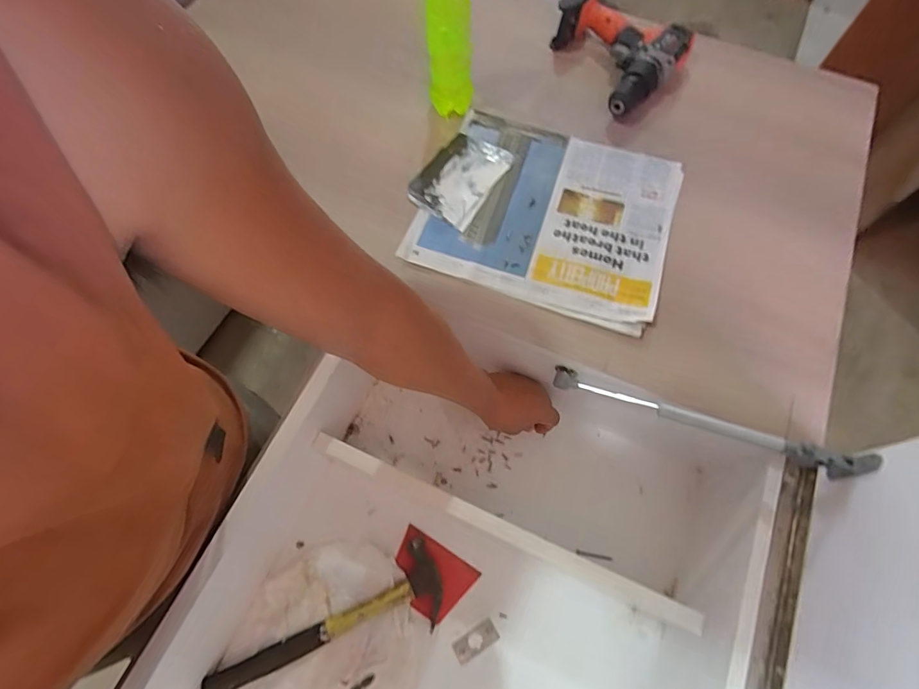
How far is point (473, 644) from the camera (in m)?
0.590
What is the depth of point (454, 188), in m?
0.644
